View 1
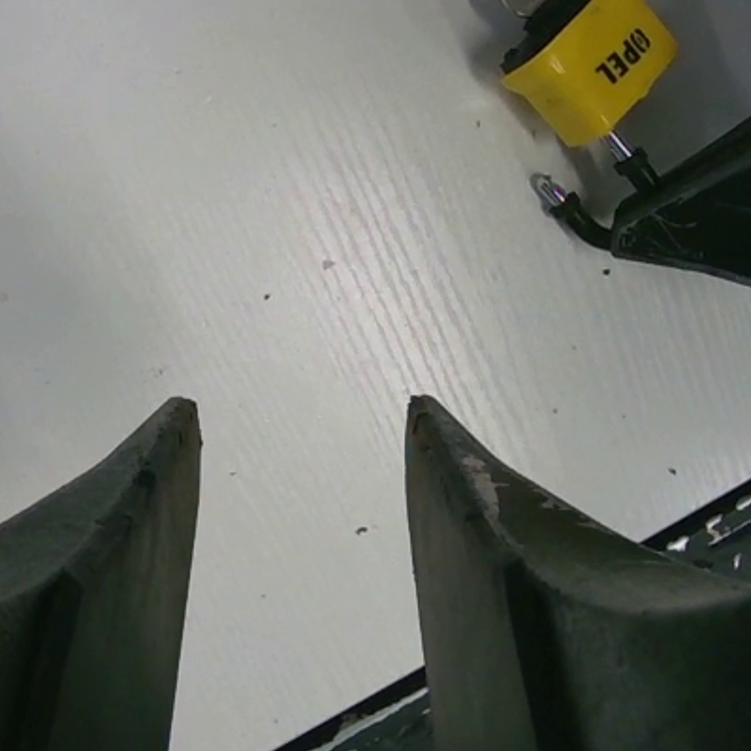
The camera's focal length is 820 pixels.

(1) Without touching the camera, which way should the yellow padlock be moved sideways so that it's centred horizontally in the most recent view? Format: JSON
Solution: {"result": "left"}
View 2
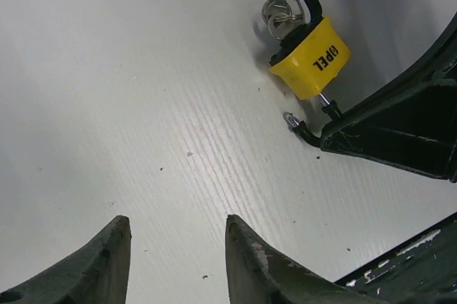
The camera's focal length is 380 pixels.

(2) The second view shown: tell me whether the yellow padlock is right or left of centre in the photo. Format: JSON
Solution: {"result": "right"}
